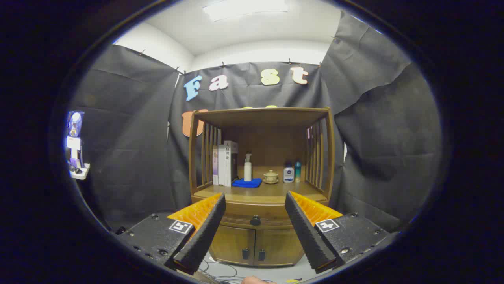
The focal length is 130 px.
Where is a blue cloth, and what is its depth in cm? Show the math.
Position in the image: (240, 182)
Endpoints: (232, 183), (261, 183)
Size in the image = 261 − 232 = 29 px
Actual size ≈ 16.4 cm
Depth = focal length × actual size ÷ size in the image = 130 × 16.4 ÷ 29 = 73.5 cm
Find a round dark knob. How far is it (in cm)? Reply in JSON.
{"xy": [256, 219], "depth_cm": 37.9}
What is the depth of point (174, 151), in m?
1.210
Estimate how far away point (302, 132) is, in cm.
85.8
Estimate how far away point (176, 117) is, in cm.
122.0
